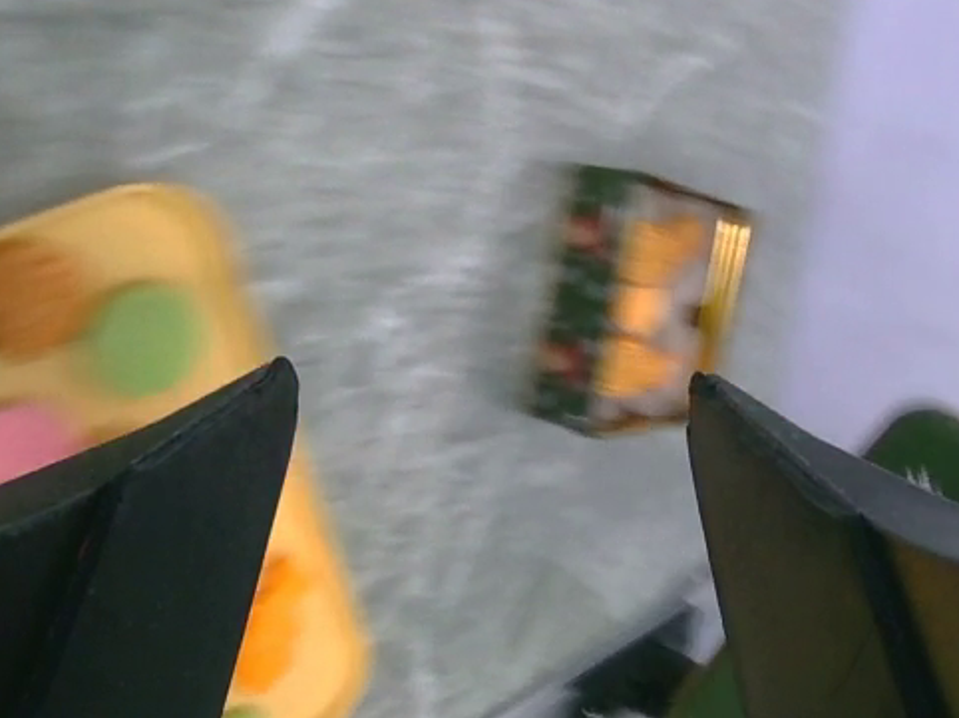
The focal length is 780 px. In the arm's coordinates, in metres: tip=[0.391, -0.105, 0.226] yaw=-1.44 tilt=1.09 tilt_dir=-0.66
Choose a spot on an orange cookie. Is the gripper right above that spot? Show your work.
Orange cookie: pixel (20, 299)
Spot straight below the gripper: (44, 271)
Offset right in the picture ≈ -0.009 m
Offset up in the picture ≈ -0.009 m
Picture right, in the arm's axes = (cos(yaw), sin(yaw)) = (cos(-1.44), sin(-1.44)) = (0.130, -0.991)
Picture up, in the arm's axes = (-sin(yaw), cos(yaw)) = (0.991, 0.130)
Move = offset right × picture right + offset up × picture up = -0.009 × (0.130, -0.991) + (-0.009) × (0.991, 0.130) = (-0.010, 0.008) m
Target = tip + move = (0.391, -0.105) + (-0.010, 0.008) = (0.381, -0.097) m
Distance to move = √((-0.010)² + 0.008²) = 0.013 m
Lined up (within 0.02 m)? 0.013 < 0.02, so yes
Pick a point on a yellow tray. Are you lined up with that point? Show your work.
Yellow tray: pixel (132, 233)
Spot straight below the gripper: (44, 271)
Offset right in the picture ≈ 0.033 m
Offset up in the picture ≈ 0.009 m
Picture right, in the arm's axes = (cos(yaw), sin(yaw)) = (cos(-1.44), sin(-1.44)) = (0.130, -0.991)
Picture up, in the arm's axes = (-sin(yaw), cos(yaw)) = (0.991, 0.130)
Move = offset right × picture right + offset up × picture up = 0.033 × (0.130, -0.991) + 0.009 × (0.991, 0.130) = (0.013, -0.032) m
Target = tip + move = (0.391, -0.105) + (0.013, -0.032) = (0.404, -0.137) m
Distance to move = √(0.013² + (-0.032)²) = 0.035 m
Lined up (within 0.02 m)? 0.035 ≥ 0.02, so no
